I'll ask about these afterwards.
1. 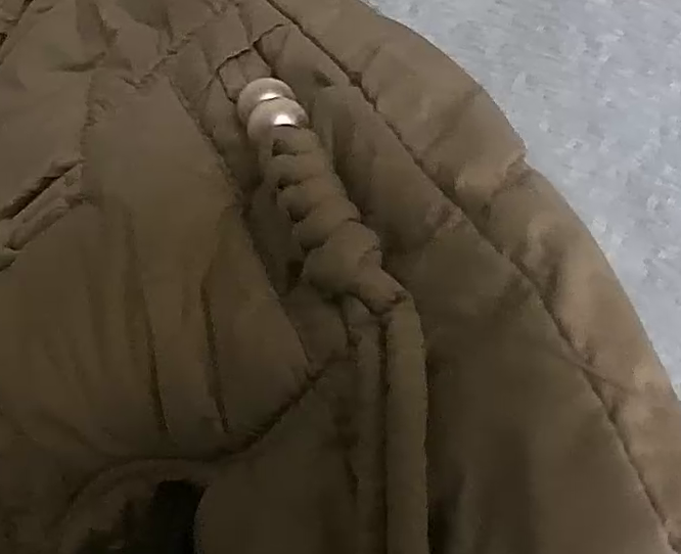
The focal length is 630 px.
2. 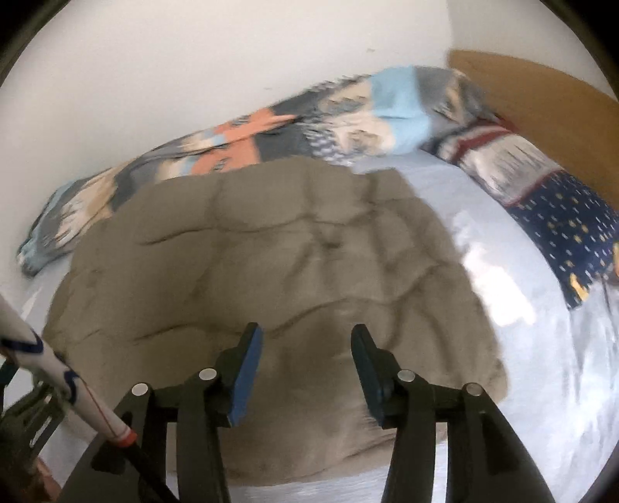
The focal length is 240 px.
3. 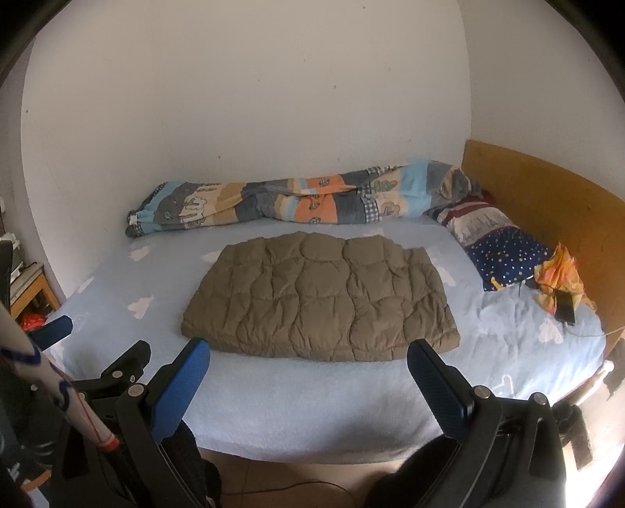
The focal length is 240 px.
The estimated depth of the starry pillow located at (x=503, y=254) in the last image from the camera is 59.9 cm.
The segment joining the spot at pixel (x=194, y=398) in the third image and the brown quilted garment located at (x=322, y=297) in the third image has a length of 31.1 cm.
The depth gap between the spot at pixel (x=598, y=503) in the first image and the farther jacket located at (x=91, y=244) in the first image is 6.6 cm.
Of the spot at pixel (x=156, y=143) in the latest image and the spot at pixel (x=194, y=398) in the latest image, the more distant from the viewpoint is the spot at pixel (x=156, y=143) in the latest image.
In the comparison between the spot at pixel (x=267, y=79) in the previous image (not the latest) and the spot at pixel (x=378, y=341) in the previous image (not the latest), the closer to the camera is the spot at pixel (x=378, y=341) in the previous image (not the latest).
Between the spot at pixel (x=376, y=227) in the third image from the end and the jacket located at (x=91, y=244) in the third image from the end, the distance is 6.9 cm.
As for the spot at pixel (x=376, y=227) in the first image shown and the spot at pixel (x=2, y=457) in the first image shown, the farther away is the spot at pixel (x=2, y=457) in the first image shown.
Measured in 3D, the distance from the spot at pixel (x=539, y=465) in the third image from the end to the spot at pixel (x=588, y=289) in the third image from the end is 2.6 cm.
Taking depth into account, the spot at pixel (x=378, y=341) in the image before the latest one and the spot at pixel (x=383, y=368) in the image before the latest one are 7.2 cm apart.
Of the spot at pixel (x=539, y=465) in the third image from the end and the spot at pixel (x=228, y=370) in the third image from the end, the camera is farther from the spot at pixel (x=228, y=370) in the third image from the end.
